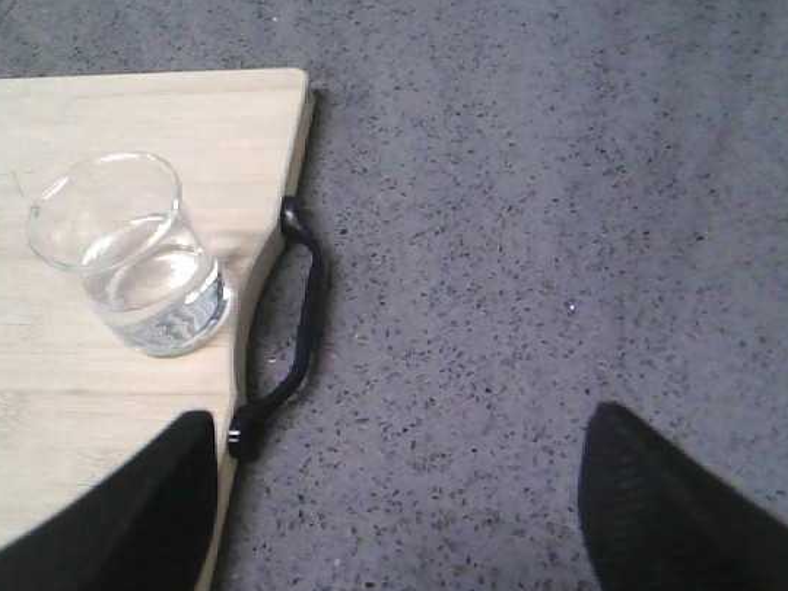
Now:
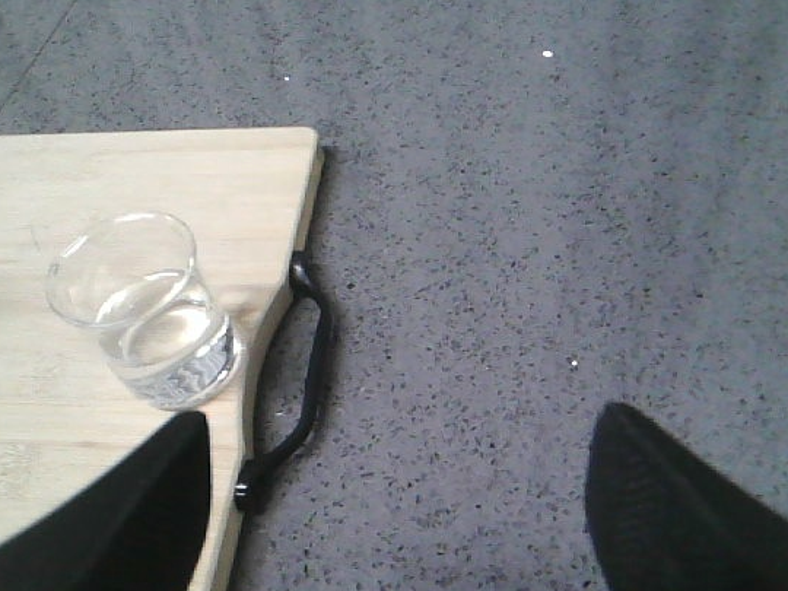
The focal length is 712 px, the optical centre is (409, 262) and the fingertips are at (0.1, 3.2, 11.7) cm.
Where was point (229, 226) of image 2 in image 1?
[217, 171]
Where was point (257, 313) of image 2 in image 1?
[247, 259]
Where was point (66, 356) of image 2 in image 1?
[52, 303]
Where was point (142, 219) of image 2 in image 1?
[124, 160]
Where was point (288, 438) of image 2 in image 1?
[281, 385]
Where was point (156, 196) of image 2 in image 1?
[141, 140]
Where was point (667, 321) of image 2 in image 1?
[667, 264]
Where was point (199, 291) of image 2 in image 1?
[187, 235]
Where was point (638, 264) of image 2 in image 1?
[638, 207]
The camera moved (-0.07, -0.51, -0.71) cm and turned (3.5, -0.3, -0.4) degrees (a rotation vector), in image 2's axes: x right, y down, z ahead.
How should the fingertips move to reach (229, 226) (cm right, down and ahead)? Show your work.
Same point in image 1: (217, 171)
Lens distortion: small
With the camera's turn undone = (217, 171) rotated by (-3.5, 0.3, 0.4) degrees = (223, 214)
Parallax in y = 214 - 226 = -12 px
Pixels from centre = 214 - 262 = -48 px
Depth = (focal length * move down - pixels from centre * move ahead) / parallax = (712 * (-0.51) - (-48) * (-0.71)) / (-12) = (-363.12 - 34.08) / (-12) = -397.2 / (-12) = 33.1 cm
Right of the camera = (x - centre x) * depth / focal length = (229 - 409) * 33.1 / 712 = -8.4 cm
Down from the camera = (y - centre y) * depth / focal length = (226 - 262) * 33.1 / 712 = -1.7 cm
From the fingertips = (right, down, depth) - fingertips = (-8.4, -1.7, 33.1) - (0.1, 3.2, 11.7) = (-8.5, -4.9, 21.4) cm
Would the fingertips close on that exact spot? no
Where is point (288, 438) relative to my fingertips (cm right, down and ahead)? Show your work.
Same point in image 1: (281, 385)
Lens distortion: small
With the camera's turn undone = (281, 385) rotated by (-3.5, 0.3, 0.4) degrees = (282, 429)
Parallax in y = 429 - 438 = -9 px, too small to triangulate
Depth by eye ≈ 26.0 cm
Right of the camera = (x - centre x) * depth / focal length = (288 - 409) * 26.0 / 712 = -4.4 cm
Down from the camera = (y - centre y) * depth / focal length = (438 - 262) * 26.0 / 712 = 6.4 cm
From the fingertips = (right, down, depth) - fingertips = (-4.4, 6.4, 26.0) - (0.1, 3.2, 11.7) = (-4.5, 3.2, 14.3) cm
Would the fingertips close on that exact spot? no
